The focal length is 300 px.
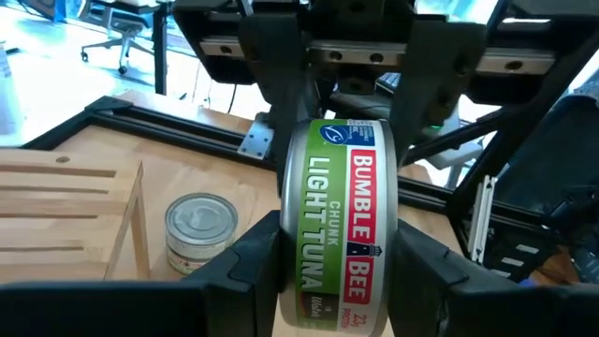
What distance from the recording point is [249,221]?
0.46 m

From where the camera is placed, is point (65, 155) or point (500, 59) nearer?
point (500, 59)

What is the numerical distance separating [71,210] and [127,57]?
3122 mm

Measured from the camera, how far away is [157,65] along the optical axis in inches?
83.13

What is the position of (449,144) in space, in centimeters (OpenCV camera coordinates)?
(25.4, -4.6, 51.9)

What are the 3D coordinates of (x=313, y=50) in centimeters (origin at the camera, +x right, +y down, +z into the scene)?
(0.5, -5.4, 13.4)

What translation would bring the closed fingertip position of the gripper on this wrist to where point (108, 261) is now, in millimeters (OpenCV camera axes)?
(-129, 36, 75)

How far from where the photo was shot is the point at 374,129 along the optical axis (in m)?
0.10

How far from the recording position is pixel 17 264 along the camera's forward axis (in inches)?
6.67

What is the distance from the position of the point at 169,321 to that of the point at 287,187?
2.28 inches

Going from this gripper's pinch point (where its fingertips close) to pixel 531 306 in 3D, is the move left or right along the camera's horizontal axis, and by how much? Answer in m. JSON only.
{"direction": "right", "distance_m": 0.021}

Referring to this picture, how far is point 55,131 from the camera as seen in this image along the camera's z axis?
481mm

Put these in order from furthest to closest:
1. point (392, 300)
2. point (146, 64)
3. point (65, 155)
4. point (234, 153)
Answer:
point (146, 64)
point (234, 153)
point (65, 155)
point (392, 300)

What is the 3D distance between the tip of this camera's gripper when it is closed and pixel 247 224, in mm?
363

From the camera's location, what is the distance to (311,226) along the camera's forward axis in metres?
0.09

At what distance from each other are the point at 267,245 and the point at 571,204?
77.3 cm

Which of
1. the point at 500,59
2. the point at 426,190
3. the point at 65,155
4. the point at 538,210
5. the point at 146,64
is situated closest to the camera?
the point at 500,59

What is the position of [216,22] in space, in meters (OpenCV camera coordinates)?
(-0.041, -0.071, 0.145)

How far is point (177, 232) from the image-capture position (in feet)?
1.11

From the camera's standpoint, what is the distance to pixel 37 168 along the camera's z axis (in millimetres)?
227

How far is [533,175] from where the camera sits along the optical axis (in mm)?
793

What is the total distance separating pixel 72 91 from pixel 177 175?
227.1cm

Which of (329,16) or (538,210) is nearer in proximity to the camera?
(329,16)

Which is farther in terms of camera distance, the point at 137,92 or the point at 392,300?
the point at 137,92

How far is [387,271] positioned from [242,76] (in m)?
0.13

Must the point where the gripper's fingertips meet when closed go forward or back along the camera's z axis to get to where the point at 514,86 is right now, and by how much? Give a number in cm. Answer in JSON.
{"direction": "forward", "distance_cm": 2.9}

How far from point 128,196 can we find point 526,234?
2.303 ft
